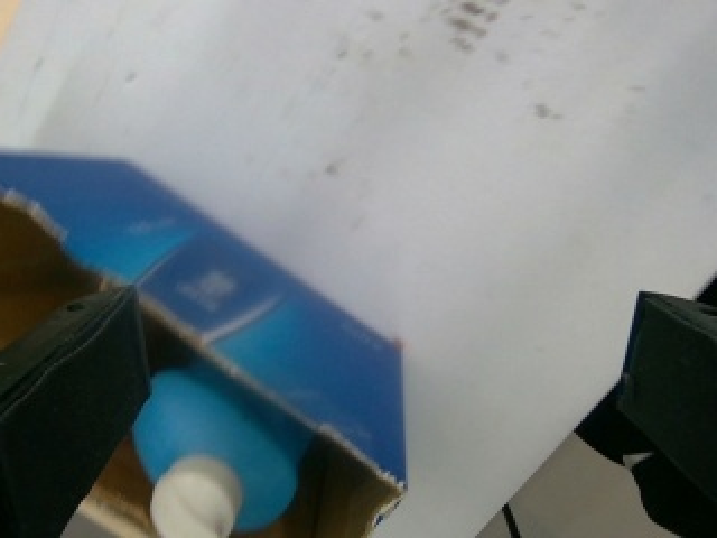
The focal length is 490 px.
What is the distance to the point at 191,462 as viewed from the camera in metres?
0.185

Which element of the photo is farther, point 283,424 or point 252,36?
point 252,36

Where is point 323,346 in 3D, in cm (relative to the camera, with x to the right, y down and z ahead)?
(-2.0, 4.4, 27.7)

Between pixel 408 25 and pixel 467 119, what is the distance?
7.2 cm

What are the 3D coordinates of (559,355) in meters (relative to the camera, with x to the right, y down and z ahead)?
(0.145, 0.063, 0.360)

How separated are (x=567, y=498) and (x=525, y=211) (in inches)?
39.50

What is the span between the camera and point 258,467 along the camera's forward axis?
19.8 cm

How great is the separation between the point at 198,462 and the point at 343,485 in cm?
11.6

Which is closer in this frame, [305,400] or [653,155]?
[305,400]

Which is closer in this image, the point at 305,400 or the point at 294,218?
the point at 305,400

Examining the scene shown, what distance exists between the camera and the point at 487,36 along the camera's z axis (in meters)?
0.318

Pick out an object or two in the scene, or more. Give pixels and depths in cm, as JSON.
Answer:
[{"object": "box", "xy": [238, 308], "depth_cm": 24.6}, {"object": "bottle", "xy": [209, 442], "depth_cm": 19.5}]

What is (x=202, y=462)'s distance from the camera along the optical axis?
7.32 inches

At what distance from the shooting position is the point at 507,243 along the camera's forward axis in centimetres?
34.5

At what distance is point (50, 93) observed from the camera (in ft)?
1.111

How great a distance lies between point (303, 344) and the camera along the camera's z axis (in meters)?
0.261

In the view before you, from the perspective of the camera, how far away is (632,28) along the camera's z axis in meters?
0.313

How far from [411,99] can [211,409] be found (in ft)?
0.769
